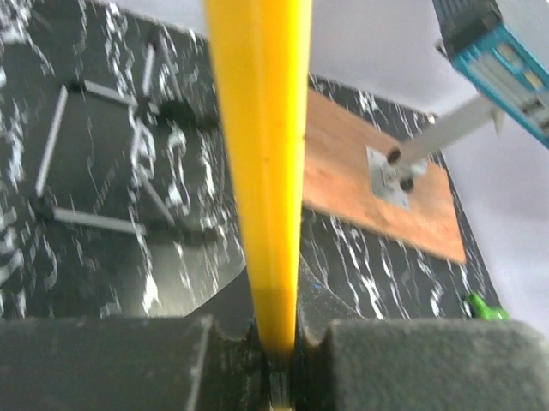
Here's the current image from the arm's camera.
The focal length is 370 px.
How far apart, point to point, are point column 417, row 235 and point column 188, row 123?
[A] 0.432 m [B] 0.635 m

A

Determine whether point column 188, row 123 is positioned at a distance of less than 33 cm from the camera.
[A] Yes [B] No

B

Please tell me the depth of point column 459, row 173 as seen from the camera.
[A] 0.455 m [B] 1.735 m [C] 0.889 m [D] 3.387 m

C

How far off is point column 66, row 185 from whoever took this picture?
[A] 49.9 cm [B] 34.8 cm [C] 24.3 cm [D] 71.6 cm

B

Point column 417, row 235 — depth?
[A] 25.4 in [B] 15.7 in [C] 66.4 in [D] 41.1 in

A

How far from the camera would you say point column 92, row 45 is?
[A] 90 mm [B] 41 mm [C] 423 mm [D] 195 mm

C

